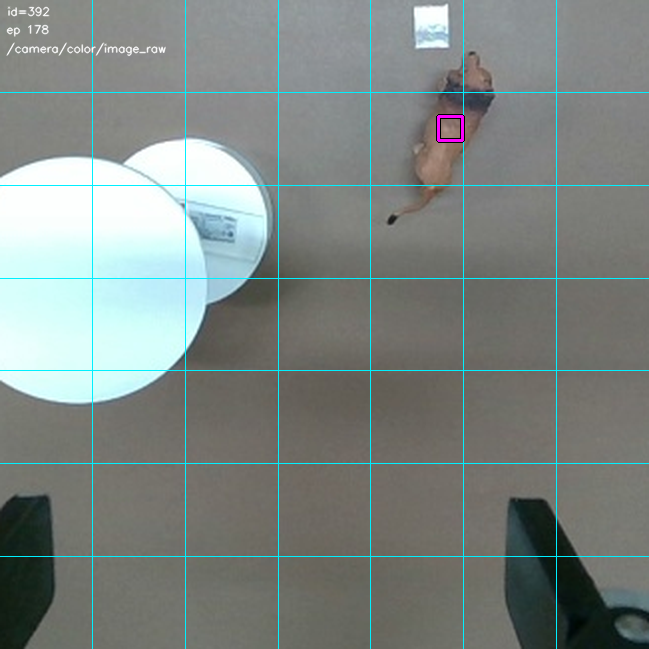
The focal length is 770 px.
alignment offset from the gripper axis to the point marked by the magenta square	88 mm right, 94 mm up.
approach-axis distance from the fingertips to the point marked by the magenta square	348 mm.
